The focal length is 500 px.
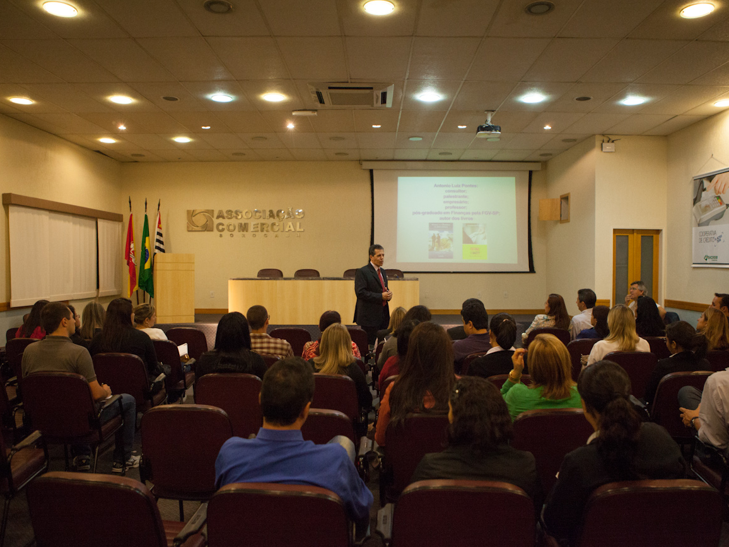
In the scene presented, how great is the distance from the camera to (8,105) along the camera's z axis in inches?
298

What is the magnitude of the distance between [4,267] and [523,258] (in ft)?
32.5

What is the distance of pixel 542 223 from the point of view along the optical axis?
11.5 m

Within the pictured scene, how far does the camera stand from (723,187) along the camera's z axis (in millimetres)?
7278

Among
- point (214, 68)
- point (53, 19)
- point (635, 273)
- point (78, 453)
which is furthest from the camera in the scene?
point (635, 273)

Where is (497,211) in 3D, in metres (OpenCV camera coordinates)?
(3.03, -1.42, 11.28)

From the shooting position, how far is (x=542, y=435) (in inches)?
84.5

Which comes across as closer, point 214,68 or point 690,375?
point 690,375

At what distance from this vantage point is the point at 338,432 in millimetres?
2260

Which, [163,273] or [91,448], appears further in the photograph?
[163,273]

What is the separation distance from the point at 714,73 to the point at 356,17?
4.47 meters

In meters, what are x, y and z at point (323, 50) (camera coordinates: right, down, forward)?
(-0.44, -2.42, 5.44)

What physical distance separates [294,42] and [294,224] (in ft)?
21.9

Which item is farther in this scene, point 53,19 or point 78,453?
point 53,19

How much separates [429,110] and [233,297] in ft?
15.9

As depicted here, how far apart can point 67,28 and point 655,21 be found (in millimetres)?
5685

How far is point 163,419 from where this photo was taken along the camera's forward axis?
2.20 metres

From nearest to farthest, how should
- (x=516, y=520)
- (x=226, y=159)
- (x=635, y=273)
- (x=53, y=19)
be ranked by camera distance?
(x=516, y=520), (x=53, y=19), (x=635, y=273), (x=226, y=159)

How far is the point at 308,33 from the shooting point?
16.5 ft

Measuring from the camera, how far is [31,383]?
283 cm

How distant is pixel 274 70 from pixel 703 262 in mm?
7142

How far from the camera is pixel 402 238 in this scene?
11.5 m

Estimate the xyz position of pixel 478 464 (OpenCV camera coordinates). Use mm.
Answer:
(358, 595, 1547)
